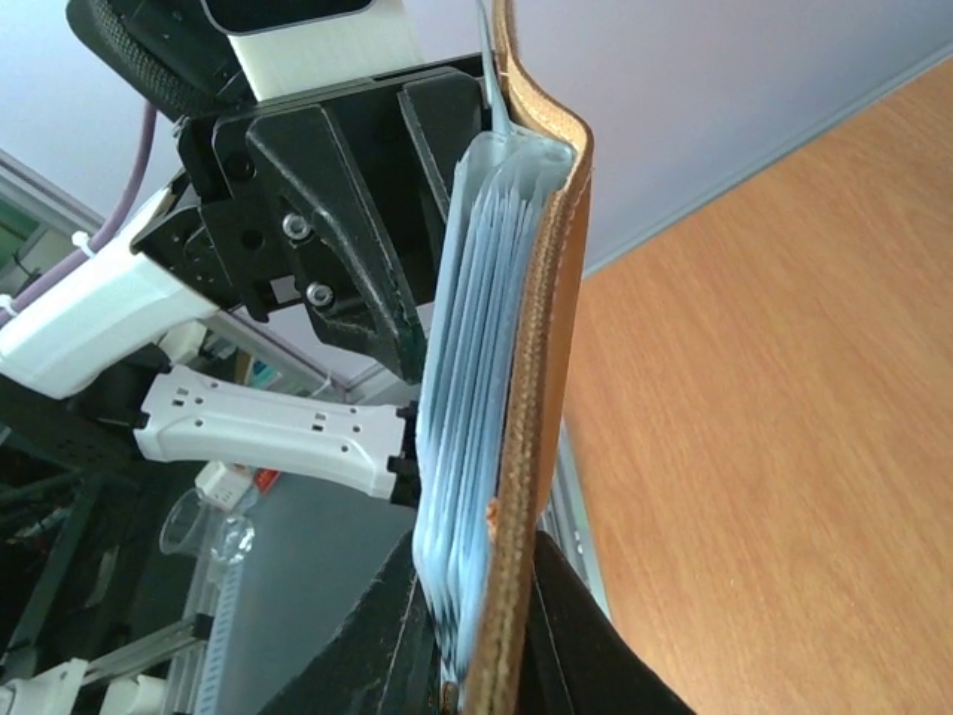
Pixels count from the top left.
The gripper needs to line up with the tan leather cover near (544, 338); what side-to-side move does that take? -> 0.4 inches right
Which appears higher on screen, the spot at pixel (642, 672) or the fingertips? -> the fingertips
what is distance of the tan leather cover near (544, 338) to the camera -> 3.1 inches
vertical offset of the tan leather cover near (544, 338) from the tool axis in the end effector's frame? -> 1.6 inches up
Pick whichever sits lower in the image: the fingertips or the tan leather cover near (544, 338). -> the fingertips
